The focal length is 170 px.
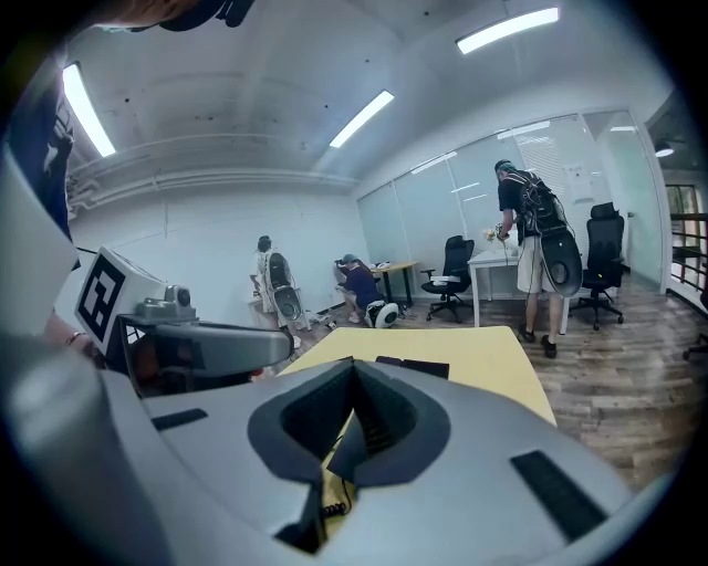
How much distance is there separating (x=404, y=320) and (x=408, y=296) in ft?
2.122

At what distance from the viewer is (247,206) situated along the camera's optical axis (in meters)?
2.506

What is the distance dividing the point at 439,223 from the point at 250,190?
3.325 metres

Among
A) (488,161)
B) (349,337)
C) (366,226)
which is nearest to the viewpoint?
(349,337)

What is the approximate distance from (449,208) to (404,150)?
4.496ft

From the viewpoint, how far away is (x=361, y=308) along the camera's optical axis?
2.318 m

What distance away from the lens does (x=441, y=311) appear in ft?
7.128

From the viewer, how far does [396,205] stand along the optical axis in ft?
9.703

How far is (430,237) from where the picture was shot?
2.613 m

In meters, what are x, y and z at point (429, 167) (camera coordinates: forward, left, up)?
(2.299, -1.247, 1.849)

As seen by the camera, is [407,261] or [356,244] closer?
[407,261]

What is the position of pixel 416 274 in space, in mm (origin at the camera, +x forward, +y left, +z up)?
(2964, -1155, 95)

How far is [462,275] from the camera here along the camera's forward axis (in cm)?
185.4

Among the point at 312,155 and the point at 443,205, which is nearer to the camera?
the point at 443,205

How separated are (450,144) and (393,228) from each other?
5.831 feet

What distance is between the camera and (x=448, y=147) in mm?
1973

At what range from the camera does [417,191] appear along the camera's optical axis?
101.48 inches
